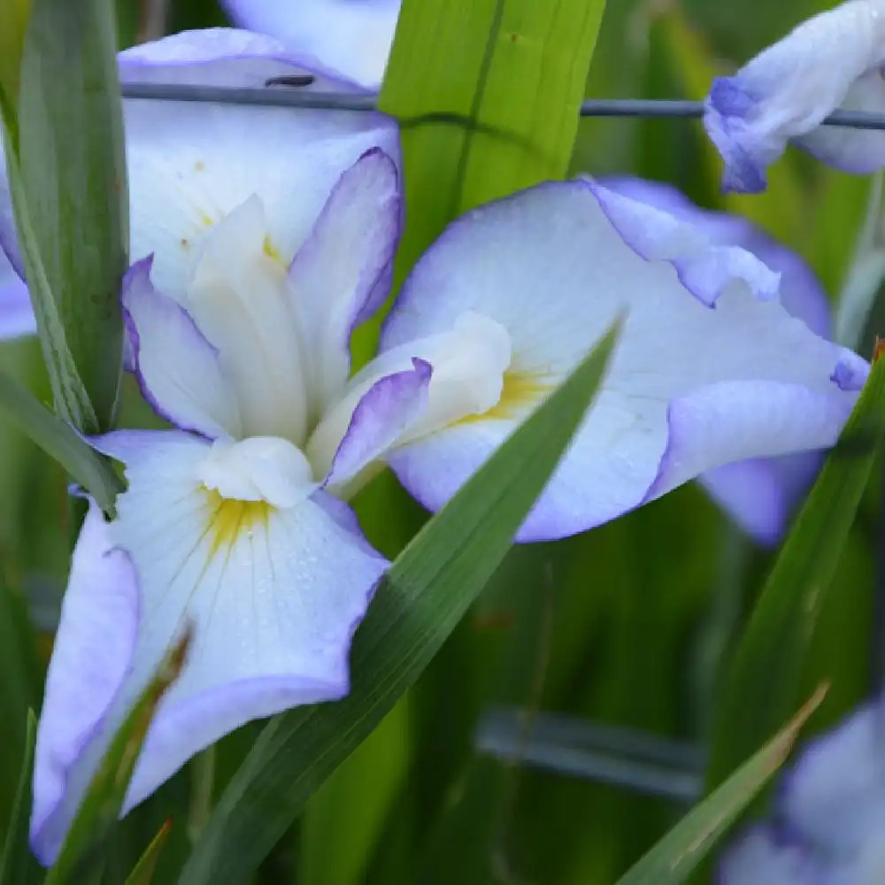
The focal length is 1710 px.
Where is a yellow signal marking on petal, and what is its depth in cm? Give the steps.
Pixel: (516, 396)
Edge pixels: (459, 423), (548, 376)
Size in pixels = √((548 - 459)² + (423 - 376)²) = 101 px
Real size ≈ 1.7 cm
Depth = focal length · real size / size in pixels = 1710 · 1.7 / 101 = 28.8 cm
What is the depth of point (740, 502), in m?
0.33
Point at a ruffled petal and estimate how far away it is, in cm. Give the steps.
Pixel: (650, 365)
Edge pixels: (396, 305), (852, 401)
Size in pixels = √((852 - 396)² + (401 - 305)²) = 466 px
Real size ≈ 7.7 cm
Depth = focal length · real size / size in pixels = 1710 · 7.7 / 466 = 28.3 cm
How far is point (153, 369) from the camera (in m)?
0.28
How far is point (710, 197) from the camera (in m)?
0.43
